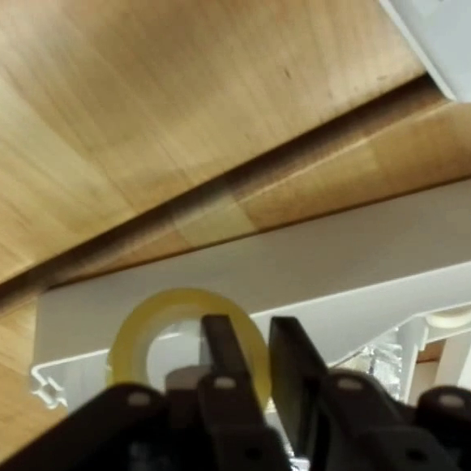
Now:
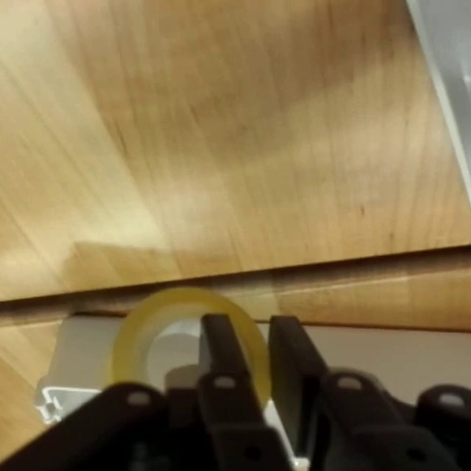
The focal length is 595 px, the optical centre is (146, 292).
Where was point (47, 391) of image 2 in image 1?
[36, 370]
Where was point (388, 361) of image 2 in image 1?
[377, 236]
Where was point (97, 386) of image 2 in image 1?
[84, 351]
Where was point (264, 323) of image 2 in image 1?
[239, 238]
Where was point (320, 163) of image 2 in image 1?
[221, 29]
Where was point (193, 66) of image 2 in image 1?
out of view
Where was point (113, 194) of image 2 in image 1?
[26, 138]
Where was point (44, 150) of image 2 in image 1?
out of view
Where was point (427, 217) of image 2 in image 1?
[358, 58]
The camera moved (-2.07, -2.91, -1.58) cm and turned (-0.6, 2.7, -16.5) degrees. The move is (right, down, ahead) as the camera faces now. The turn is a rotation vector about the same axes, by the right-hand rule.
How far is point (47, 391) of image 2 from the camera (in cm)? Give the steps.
Same point in image 1: (36, 370)
Lens distortion: small
With the camera's turn undone = (36, 370) rotated by (0.6, -2.7, 16.5) degrees = (-10, 326)
Disparity in y = 326 - 391 = -65 px
Pixels from centre = 326 - 292 = 34 px
Depth = (focal length × move down - pixels from centre × move ahead) / disparity = (595 × (-2.91) - 34 × (-1.58)) / (-65) = (-1731.45 - (-53.72)) / (-65) = -1677.73 / (-65) = 25.8 cm
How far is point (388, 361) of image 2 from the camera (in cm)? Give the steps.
Same point in image 1: (377, 236)
Lens distortion: small
With the camera's turn undone = (377, 236) rotated by (0.6, -2.7, 16.5) degrees = (353, 294)
Disparity in y = 294 - 361 = -67 px
Pixels from centre = 294 - 292 = 2 px
Depth = (focal length × move down - pixels from centre × move ahead) / disparity = (595 × (-2.91) - 2 × (-1.58)) / (-67) = (-1731.45 - (-3.16)) / (-67) = -1728.29 / (-67) = 25.8 cm
